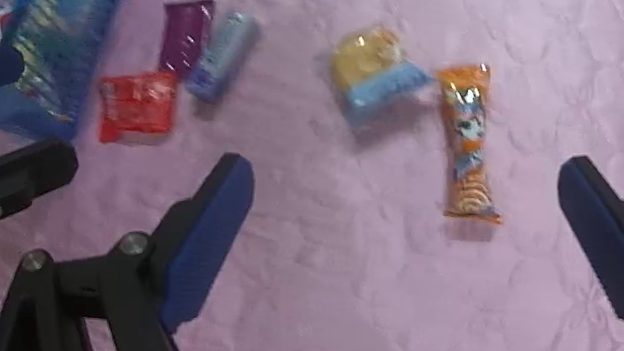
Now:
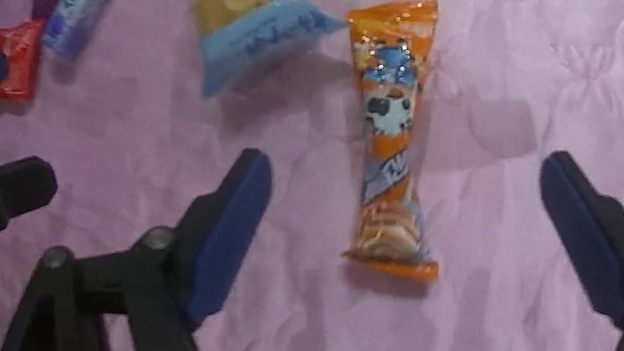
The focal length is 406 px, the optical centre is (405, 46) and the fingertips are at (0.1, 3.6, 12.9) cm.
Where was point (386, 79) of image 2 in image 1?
[466, 110]
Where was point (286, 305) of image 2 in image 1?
[403, 257]
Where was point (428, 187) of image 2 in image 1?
[489, 172]
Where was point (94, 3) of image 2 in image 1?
[234, 62]
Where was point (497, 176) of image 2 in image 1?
[528, 166]
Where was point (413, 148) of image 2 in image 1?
[478, 150]
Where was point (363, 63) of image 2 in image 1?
[452, 102]
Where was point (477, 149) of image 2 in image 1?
[514, 151]
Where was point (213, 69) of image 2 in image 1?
[358, 109]
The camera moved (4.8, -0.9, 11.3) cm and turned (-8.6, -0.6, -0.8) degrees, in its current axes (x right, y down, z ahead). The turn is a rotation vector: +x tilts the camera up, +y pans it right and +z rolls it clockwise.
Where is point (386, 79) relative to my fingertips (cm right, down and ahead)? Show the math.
Match in image 1: (466, 110)
Lens distortion: small
With the camera's turn undone = (466, 110) rotated by (8.6, 0.6, 0.8) degrees = (469, 49)
Parallax in x = 469 − 386 = 83 px
Pixels from centre = 469 − 405 = 64 px
Depth = (focal length × move right − pixels from centre × move ahead) / parallax = (406 × 4.8 − 64 × 11.3) / 83 = (1948.8 − 723.2) / 83 = 1225.6 / 83 = 14.8 cm
Right of the camera = (x − centre x) × depth / focal length = (386 − 405) × 14.8 / 406 = -0.7 cm
Down from the camera = (y − centre y) × depth / focal length = (79 − 46) × 14.8 / 406 = 1.2 cm
From the fingertips = (right, down, depth) − fingertips = (-0.7, 1.2, 14.8) − (0.1, 3.6, 12.9) = (-0.8, -2.4, 1.9) cm
Between the fingers? no
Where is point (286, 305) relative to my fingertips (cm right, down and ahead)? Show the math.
Match in image 1: (403, 257)
Lens distortion: too large to triangulate
Estimated depth ≈ 13.5 cm
Right of the camera ≈ -4.8 cm
Down from the camera ≈ 10.5 cm
From the fingertips = (right, down, depth) − fingertips = (-4.8, 10.5, 13.5) − (0.1, 3.6, 12.9) = (-4.9, 6.9, 0.6) cm
Between the fingers? no
